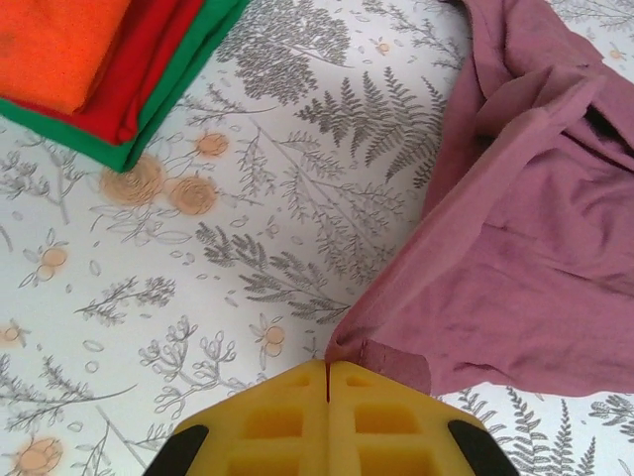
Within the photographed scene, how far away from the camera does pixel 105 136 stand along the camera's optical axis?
22.4cm

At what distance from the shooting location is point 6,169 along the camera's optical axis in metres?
0.239

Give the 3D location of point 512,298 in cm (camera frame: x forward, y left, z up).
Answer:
(25.3, -12.7, -4.0)

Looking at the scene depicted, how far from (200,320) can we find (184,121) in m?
0.137

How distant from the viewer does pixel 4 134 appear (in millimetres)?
245

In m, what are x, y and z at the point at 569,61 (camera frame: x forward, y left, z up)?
(0.303, -0.197, 0.140)

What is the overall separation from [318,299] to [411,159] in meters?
0.126

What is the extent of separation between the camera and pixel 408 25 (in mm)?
323

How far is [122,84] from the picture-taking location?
0.729 feet

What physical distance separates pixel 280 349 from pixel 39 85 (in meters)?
0.190

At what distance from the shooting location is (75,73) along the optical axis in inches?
7.71

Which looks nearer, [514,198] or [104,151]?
[104,151]

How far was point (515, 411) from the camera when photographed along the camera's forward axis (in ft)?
0.788

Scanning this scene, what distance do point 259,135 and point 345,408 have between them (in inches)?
9.14

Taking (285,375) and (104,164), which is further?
(104,164)

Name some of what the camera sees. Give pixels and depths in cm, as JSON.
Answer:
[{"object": "maroon t-shirt", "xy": [515, 248], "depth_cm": 26.3}]

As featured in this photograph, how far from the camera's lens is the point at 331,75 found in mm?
296

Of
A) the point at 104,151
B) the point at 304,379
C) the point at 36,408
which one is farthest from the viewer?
the point at 104,151
